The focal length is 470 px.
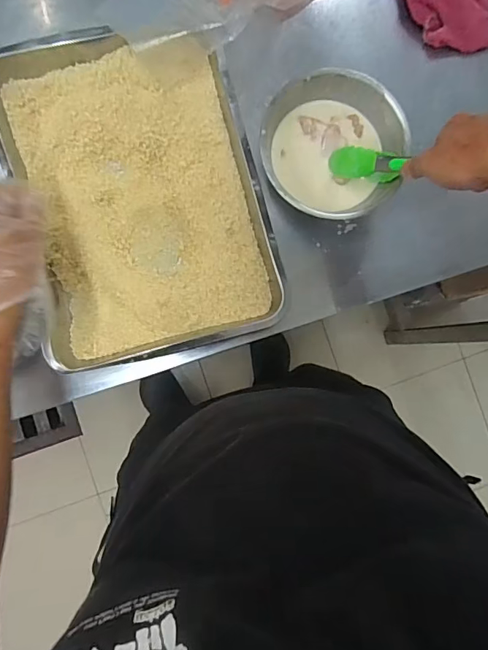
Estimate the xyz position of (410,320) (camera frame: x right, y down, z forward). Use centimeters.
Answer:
(47.4, -1.2, 133.7)

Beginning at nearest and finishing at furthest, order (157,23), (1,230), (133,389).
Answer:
(1,230)
(157,23)
(133,389)

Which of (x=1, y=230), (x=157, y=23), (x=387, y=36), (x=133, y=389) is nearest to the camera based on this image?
(x=1, y=230)

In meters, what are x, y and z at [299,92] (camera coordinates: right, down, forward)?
(0.065, -0.275, 0.549)

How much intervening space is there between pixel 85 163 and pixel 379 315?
3.907 ft

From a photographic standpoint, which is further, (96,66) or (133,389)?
(133,389)

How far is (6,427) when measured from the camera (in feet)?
1.349

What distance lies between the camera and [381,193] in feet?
1.789

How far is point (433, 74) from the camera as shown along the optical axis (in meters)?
0.630

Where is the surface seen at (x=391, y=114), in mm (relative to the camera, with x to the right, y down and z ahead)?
(173, -246, 544)

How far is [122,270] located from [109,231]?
2.06 inches

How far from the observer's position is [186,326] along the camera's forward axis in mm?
556

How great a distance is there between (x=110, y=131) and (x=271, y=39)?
0.816 feet

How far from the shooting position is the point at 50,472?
53.76 inches

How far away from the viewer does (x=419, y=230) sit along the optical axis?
62.0 centimetres

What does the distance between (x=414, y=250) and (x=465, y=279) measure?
28.39 inches

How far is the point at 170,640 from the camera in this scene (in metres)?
0.206

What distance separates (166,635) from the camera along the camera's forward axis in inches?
8.22

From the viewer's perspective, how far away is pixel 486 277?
1.200 metres

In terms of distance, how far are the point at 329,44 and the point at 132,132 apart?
0.294 metres

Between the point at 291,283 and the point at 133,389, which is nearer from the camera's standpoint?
the point at 291,283

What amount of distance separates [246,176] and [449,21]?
0.343m

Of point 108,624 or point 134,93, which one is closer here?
point 108,624
